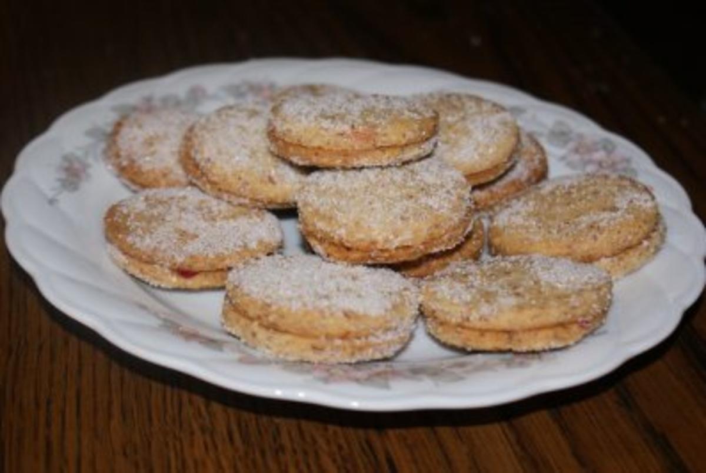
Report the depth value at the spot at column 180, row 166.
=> 59.0 centimeters
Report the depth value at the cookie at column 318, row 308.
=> 48.2 centimeters
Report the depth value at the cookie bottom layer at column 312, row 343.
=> 48.0 centimeters
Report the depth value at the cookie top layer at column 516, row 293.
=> 49.6 centimeters
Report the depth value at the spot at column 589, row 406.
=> 50.1 centimeters
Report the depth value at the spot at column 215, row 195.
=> 56.2 centimeters
